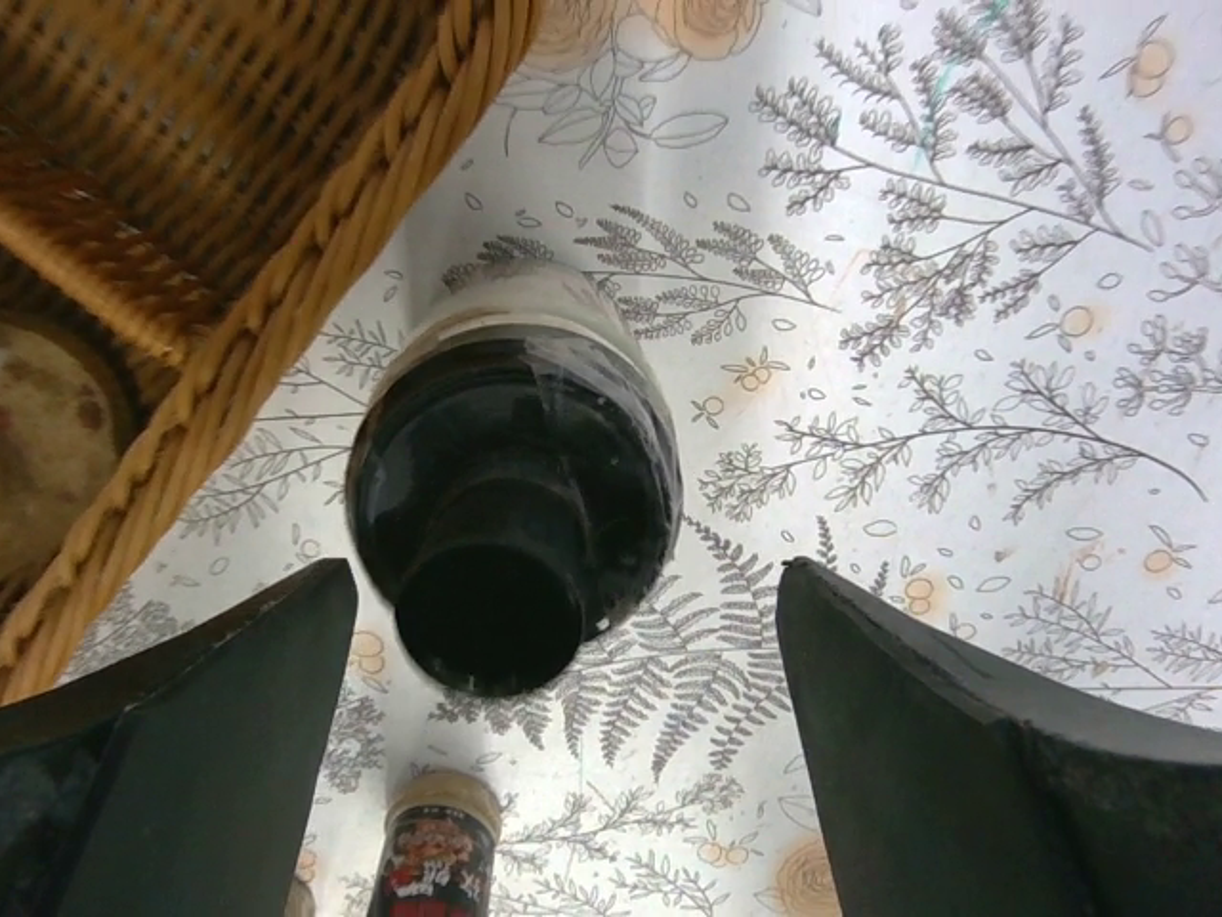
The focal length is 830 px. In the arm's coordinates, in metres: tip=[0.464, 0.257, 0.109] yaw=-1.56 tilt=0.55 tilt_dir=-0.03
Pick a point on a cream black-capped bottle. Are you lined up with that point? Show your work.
Cream black-capped bottle: pixel (512, 497)
Spot straight below the gripper: (556, 418)
Offset right in the picture ≈ -0.007 m
Offset up in the picture ≈ 0.026 m, after correcting for the viewing angle (in raw pixels, the point is below the landing spot)
Picture right, in the arm's axes = (cos(yaw), sin(yaw)) = (cos(-1.56), sin(-1.56)) = (0.011, -1.000)
Picture up, in the arm's axes = (-sin(yaw), cos(yaw)) = (1.000, 0.011)
Move = offset right · picture right + offset up · picture up = -0.007 · (0.011, -1.000) + 0.026 · (1.000, 0.011) = (0.026, 0.007) m
New position = tip + move = (0.464, 0.257) + (0.026, 0.007) = (0.490, 0.264) m
Length of the move = √(0.026² + 0.007²) = 0.027 m
Lined up (within 0.02 m)? 0.027 ≥ 0.02, so no
